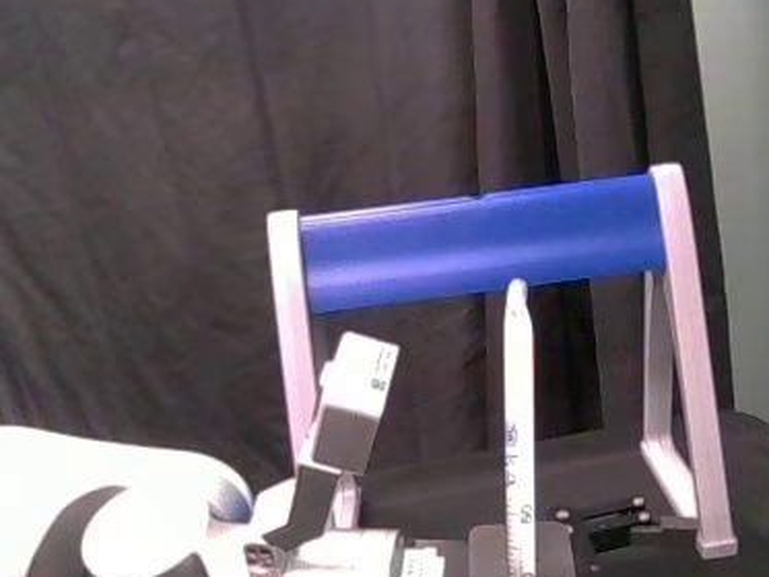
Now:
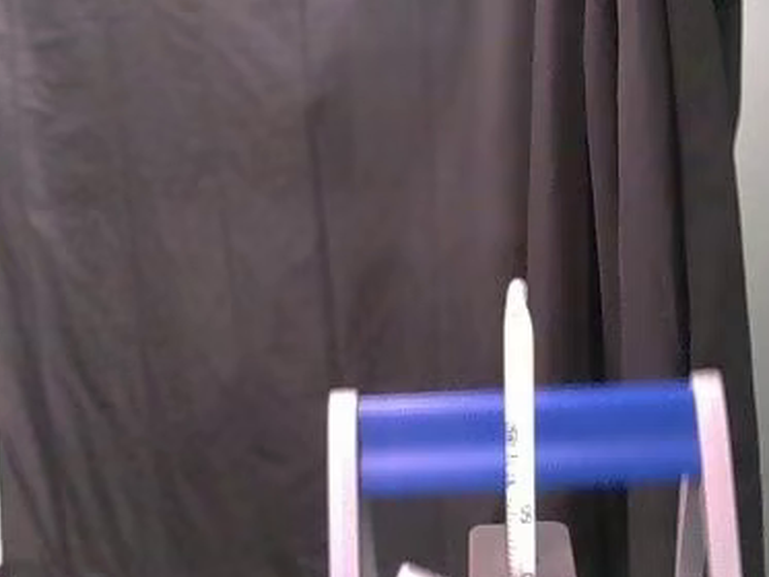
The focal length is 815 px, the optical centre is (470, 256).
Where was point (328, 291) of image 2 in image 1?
[273, 153]
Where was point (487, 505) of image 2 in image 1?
[455, 354]
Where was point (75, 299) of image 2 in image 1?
[6, 186]
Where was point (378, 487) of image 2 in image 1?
[329, 302]
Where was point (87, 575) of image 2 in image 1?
hidden
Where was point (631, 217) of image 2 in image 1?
[581, 33]
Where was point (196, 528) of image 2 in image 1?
[164, 407]
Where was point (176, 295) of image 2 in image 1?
[113, 172]
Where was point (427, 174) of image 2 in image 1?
[365, 19]
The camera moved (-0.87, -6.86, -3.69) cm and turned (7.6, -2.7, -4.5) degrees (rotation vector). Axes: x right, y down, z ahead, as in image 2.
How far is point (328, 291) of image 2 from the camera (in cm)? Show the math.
Same point in image 1: (273, 153)
Lens distortion: small
Without the rotation = (273, 153) rotated by (-7.6, 2.7, 4.5) degrees = (319, 249)
Shift in y = 249 - 291 = -42 px
Pixels from centre = 249 - 256 = -7 px
Depth = (focal length × move down - pixels from centre × move ahead) / shift = (815 × (-6.86) - (-7) × (-3.69)) / (-42) = (-5590.9 - 25.83) / (-42) = -5616.73 / (-42) = 133.7 cm
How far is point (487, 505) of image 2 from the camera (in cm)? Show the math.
Same point in image 1: (455, 354)
Lens distortion: small
Without the rotation = (455, 354) rotated by (-7.6, 2.7, 4.5) degrees = (481, 466)
Shift in y = 466 - 505 = -39 px
Pixels from centre = 466 - 256 = 210 px
Depth = (focal length × move down - pixels from centre × move ahead) / shift = (815 × (-6.86) - 210 × (-3.69)) / (-39) = (-5590.9 - (-774.9)) / (-39) = -4816 / (-39) = 123.5 cm
